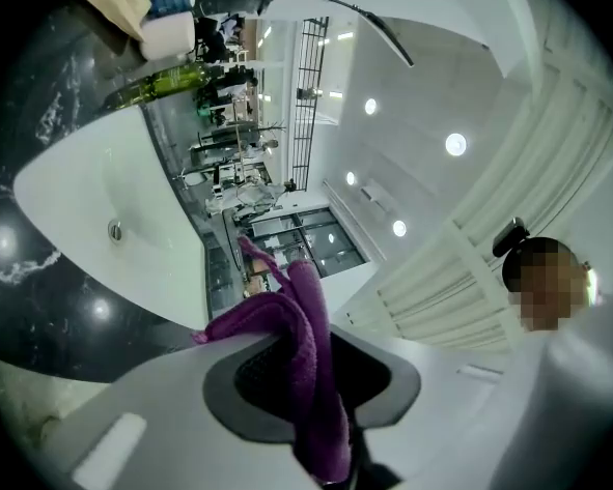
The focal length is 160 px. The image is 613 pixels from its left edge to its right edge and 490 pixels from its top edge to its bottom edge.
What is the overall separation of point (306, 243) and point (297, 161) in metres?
3.332

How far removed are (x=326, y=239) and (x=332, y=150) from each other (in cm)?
375.0

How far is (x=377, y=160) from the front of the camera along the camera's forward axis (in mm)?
4757

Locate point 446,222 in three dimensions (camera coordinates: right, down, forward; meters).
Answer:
(1.380, -0.238, 1.257)

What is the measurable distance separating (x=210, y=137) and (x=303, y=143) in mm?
3906

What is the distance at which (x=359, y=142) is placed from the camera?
5.089 m

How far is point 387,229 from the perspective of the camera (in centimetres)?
503.1

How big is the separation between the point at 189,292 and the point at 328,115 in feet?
22.149

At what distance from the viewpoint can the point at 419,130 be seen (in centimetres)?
316.4

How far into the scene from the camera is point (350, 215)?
621.5cm

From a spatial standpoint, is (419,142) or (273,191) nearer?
(273,191)

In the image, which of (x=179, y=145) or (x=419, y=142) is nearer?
(x=179, y=145)

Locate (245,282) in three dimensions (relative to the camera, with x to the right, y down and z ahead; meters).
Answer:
(-1.816, 1.102, 4.439)

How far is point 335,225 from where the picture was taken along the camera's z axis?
21.726ft

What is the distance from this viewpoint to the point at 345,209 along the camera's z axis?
20.666 feet

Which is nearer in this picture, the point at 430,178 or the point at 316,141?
the point at 430,178

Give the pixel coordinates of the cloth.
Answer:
[299,314]

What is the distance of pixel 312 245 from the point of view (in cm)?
596.4
